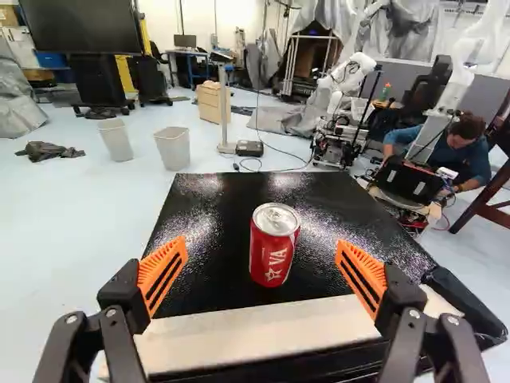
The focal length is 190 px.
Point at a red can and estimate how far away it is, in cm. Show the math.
Position in the image: (276, 255)
Opposite edges: (250, 244), (294, 245)
Size in the image = sqrt((294 - 250)**2 + (245 - 244)**2) = 44 px
Actual size ~ 5.3 cm
Depth = focal length * actual size / size in the image = 190 * 5.3 / 44 = 22.9 cm
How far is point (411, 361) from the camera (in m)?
0.080
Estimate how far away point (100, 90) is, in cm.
307.7
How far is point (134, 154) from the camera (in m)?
2.254
